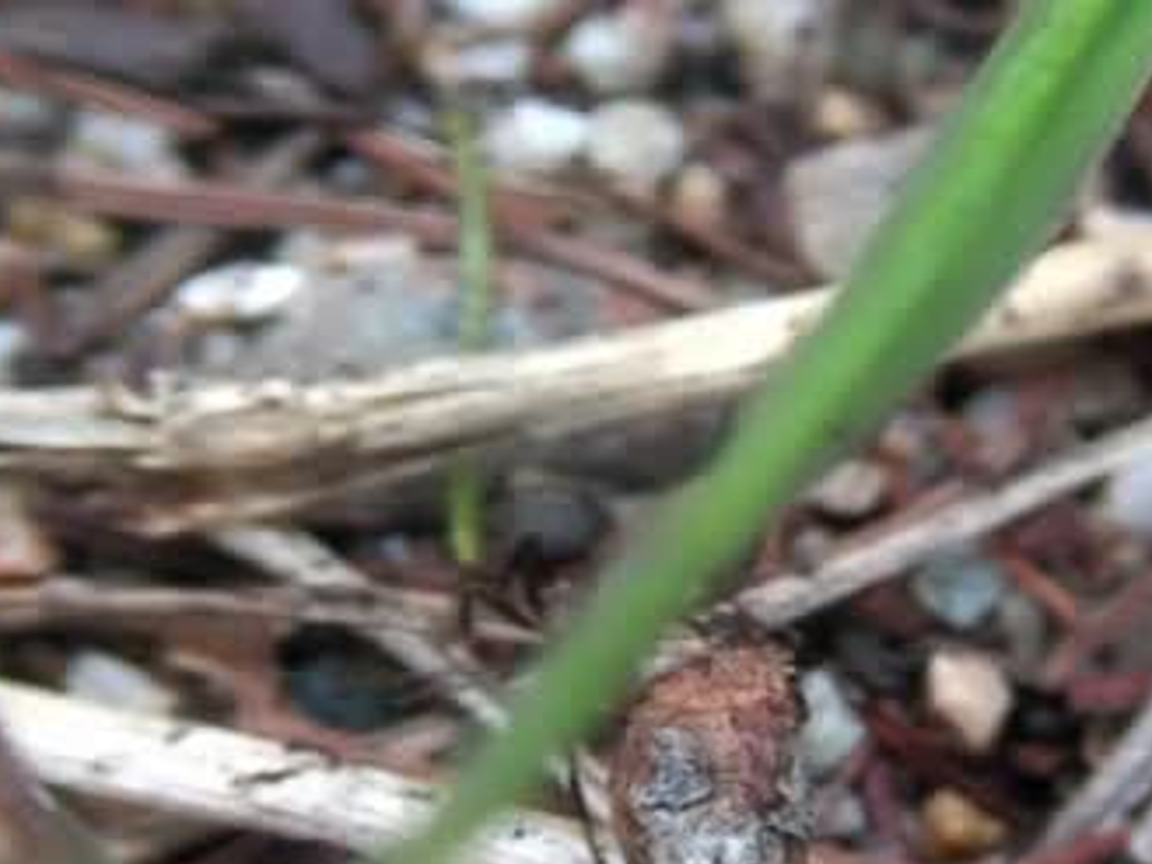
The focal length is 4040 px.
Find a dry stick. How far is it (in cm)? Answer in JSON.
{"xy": [1094, 466], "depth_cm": 23.7}
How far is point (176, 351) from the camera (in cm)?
24.3
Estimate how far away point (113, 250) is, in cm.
24.9
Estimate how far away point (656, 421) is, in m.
0.235
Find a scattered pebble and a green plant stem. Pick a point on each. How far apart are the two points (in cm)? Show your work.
Scattered pebble: pixel (849, 194), depth ≈ 24.9 cm
Green plant stem: pixel (470, 313), depth ≈ 24.1 cm
Gap across the image ≈ 2.4 cm
Depth gap = 24.9 - 24.1 = 0.8 cm
Straight-line distance = √(gap across the image² + depth gap²) = √(2.4² + 0.8²) = 2.5 cm
